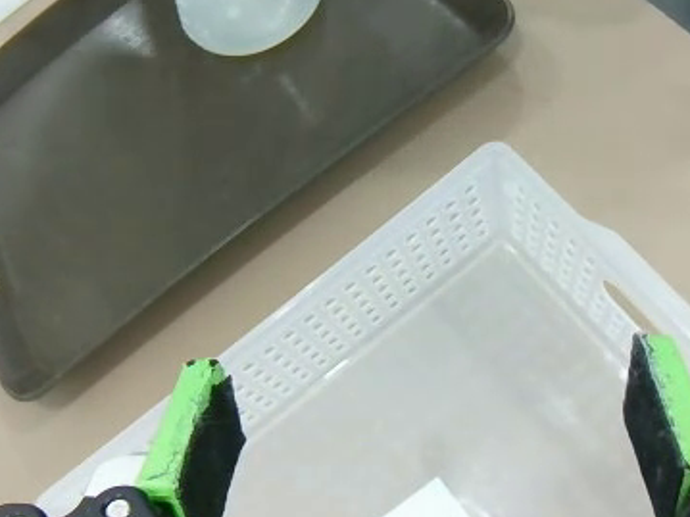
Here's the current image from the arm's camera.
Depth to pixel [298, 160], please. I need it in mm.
It's 422 mm away.
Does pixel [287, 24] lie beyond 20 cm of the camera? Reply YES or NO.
YES
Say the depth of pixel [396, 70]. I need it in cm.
Looks like 42.7 cm.
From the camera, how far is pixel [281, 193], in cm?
Roughly 39.1 cm.
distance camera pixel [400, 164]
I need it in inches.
Around 16.0 in.
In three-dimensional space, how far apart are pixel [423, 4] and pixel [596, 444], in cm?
It's about 29.8 cm.
